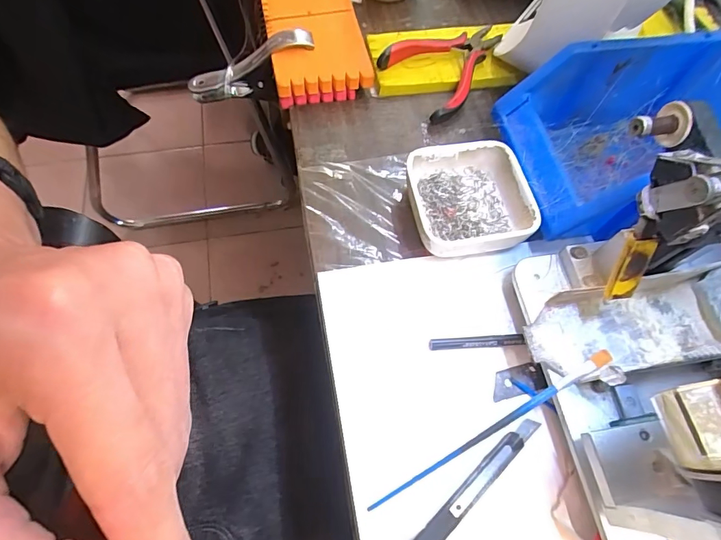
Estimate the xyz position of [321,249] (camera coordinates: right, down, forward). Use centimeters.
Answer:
(-2.8, -1.4, 30.2)

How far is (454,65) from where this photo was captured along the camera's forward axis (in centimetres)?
37.6

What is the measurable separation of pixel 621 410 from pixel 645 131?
0.155m

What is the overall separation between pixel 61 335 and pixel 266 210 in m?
1.075

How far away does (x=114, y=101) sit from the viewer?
2.132 ft

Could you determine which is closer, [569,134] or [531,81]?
[531,81]

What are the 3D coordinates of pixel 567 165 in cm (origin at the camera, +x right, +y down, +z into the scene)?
(16.6, -8.3, 33.9)

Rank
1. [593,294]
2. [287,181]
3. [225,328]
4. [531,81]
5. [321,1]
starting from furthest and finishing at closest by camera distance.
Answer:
[287,181] → [321,1] → [225,328] → [531,81] → [593,294]

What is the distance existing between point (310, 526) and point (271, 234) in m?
0.879

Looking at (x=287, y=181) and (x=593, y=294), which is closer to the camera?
(x=593, y=294)

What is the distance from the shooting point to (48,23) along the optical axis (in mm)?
567

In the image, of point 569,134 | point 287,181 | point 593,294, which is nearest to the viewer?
point 593,294

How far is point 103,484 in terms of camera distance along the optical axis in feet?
0.300

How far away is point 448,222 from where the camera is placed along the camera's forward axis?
30.4 cm

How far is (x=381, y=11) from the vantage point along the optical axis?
42.7 centimetres

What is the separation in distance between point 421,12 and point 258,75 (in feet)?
0.594

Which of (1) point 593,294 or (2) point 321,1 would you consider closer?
(1) point 593,294

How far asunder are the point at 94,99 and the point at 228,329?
1.535ft

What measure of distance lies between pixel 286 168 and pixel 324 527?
839mm

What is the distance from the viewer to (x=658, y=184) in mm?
194

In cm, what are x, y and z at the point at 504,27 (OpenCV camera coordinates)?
(13.4, -22.6, 39.6)

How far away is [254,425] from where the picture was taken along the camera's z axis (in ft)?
1.152

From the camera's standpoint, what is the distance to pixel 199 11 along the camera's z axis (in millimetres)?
653
